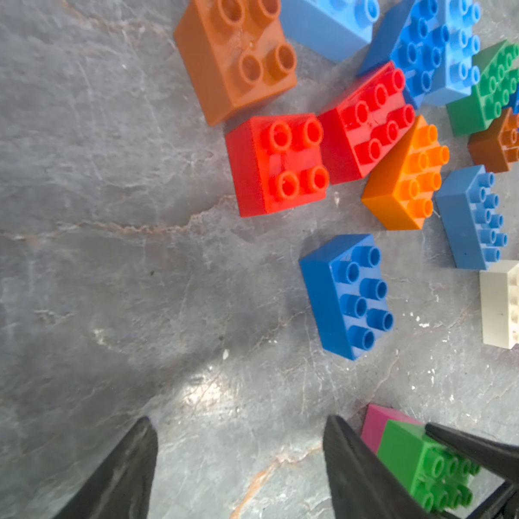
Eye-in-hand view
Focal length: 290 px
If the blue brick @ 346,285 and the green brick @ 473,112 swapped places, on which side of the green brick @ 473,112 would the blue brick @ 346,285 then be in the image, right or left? Right
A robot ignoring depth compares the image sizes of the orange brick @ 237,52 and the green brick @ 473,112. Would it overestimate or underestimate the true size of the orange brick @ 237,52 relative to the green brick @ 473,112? Overestimate
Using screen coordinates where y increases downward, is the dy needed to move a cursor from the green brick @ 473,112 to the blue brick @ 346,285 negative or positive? Positive
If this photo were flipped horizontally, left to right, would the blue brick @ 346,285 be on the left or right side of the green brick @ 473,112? Right
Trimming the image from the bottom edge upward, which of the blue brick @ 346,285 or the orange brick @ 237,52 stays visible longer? The orange brick
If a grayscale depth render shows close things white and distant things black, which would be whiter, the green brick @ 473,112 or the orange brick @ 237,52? The orange brick
